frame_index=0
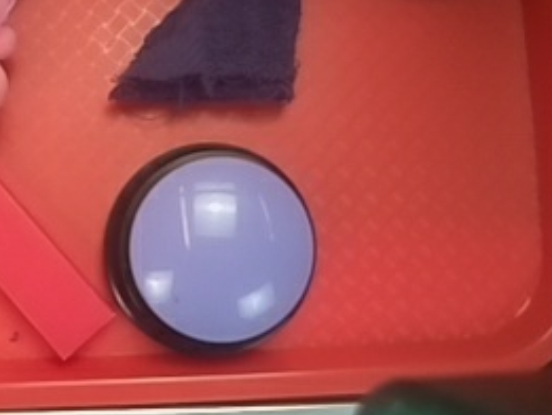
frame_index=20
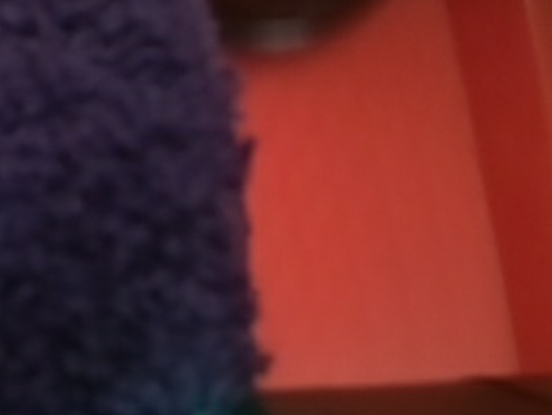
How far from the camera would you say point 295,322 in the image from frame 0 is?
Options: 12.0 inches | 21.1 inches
12.0 inches
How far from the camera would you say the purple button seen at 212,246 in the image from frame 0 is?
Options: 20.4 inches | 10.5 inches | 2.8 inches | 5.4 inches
10.5 inches
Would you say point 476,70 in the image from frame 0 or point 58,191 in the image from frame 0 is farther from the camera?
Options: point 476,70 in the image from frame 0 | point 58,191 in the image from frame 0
point 476,70 in the image from frame 0
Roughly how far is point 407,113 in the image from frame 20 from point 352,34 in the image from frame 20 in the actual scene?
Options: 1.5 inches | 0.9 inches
0.9 inches
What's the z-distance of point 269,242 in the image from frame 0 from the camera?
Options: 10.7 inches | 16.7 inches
10.7 inches
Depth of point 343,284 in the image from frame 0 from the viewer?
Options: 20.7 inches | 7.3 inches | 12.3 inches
12.3 inches
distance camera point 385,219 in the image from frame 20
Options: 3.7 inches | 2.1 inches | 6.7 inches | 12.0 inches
6.7 inches
